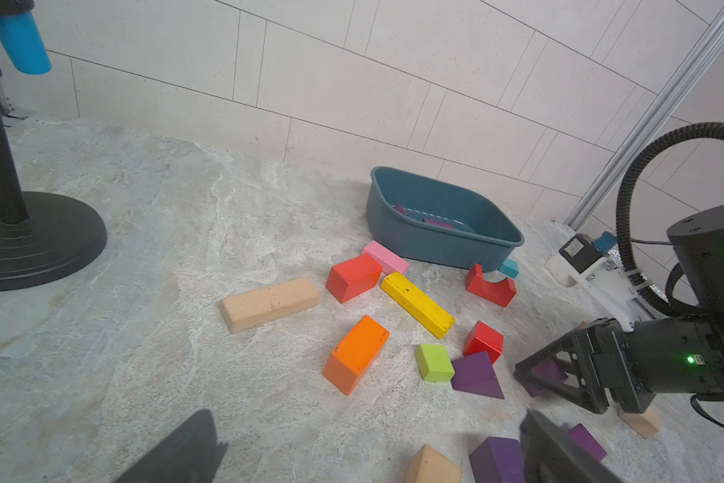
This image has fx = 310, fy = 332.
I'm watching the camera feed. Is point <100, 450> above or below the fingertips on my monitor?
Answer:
below
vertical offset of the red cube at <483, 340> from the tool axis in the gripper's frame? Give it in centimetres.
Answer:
down: 16.8
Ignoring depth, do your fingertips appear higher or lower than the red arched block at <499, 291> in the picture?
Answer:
lower
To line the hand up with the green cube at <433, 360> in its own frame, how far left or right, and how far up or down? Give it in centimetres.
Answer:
right: 6.3, down: 16.1
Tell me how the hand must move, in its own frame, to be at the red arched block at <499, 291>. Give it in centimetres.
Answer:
right: 19.2, down: 19.5, forward: 32.4
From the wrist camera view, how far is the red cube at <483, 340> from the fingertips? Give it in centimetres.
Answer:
29.1
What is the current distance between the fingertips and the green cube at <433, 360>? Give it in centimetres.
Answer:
24.2
